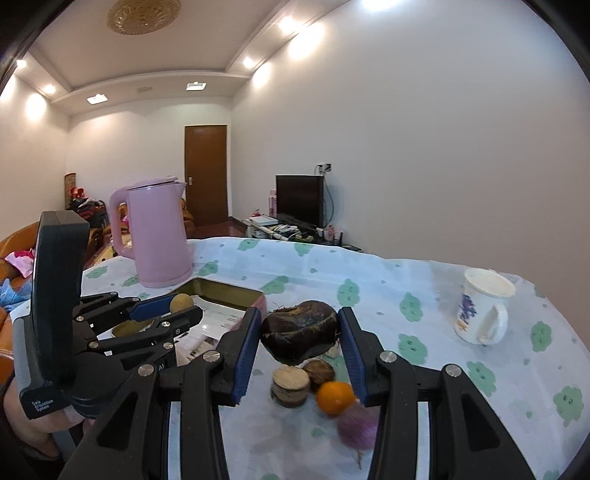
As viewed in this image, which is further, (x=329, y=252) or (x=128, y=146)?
(x=128, y=146)

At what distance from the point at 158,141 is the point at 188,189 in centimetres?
116.5

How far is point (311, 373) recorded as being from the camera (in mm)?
218

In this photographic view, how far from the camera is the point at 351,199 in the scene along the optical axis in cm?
169.4

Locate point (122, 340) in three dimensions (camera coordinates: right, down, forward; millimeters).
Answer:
(-116, 56, 108)

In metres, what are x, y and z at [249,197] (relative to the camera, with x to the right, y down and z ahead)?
(-0.769, -0.898, 3.424)

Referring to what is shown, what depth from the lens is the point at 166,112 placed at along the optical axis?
3123mm

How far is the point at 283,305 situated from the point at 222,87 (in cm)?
441.2

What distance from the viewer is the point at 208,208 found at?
4.132 m

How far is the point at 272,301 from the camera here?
0.401 metres

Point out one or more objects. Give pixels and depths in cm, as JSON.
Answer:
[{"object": "dark brown lumpy fruit", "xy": [299, 331], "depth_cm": 10.0}, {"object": "patterned cloth", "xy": [439, 338], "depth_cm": 28.2}, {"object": "tin box", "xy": [229, 292], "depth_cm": 36.4}]

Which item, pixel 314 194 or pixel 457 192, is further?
pixel 314 194

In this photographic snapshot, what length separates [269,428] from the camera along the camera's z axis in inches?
6.68

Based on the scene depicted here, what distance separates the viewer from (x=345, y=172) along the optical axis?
5.564 ft

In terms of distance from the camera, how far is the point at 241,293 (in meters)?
0.355

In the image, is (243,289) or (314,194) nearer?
(243,289)

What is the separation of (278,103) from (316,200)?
4.912ft

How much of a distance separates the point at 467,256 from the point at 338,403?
1.225 m
